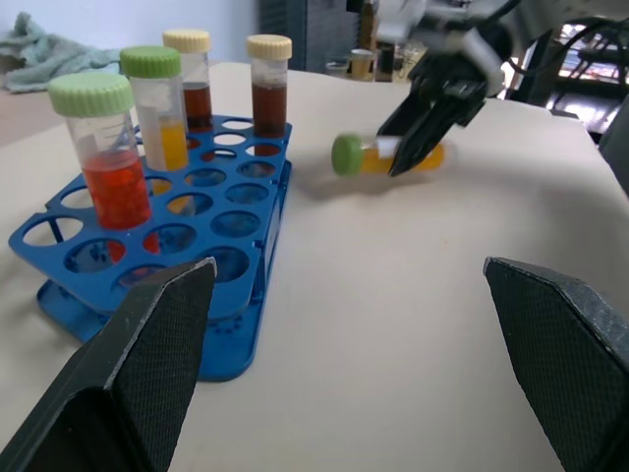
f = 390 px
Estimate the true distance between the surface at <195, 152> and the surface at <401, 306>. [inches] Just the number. 7.3
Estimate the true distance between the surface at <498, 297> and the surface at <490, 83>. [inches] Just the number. 10.7
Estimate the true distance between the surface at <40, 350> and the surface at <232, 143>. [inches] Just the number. 8.3
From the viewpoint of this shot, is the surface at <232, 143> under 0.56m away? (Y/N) Y
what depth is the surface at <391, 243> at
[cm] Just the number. 28.3
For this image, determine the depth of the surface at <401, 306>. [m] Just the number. 0.231
